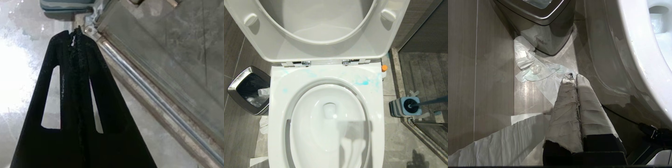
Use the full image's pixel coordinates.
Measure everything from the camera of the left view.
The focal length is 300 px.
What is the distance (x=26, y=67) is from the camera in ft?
1.94

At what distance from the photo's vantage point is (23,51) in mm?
591

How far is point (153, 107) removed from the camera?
0.62 meters

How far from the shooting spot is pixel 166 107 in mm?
623

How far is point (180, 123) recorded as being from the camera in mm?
623

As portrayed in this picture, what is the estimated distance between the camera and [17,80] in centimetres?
58.3

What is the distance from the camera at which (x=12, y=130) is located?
57.0cm

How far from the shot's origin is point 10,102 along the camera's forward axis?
1.885 feet

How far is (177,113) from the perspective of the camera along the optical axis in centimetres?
62.3
